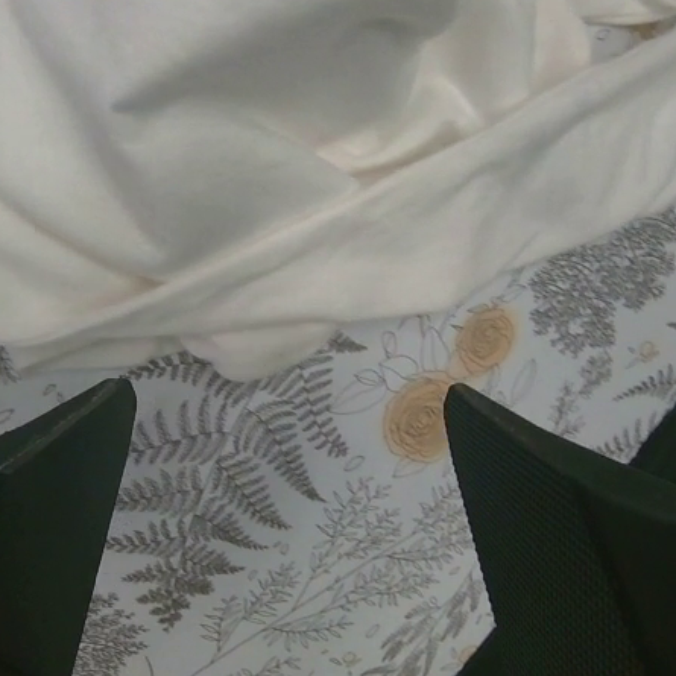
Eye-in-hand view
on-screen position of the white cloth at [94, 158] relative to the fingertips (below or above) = above
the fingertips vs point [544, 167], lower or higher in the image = lower
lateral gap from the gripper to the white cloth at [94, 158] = left 1.8 inches
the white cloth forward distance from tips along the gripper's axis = 1.5 inches
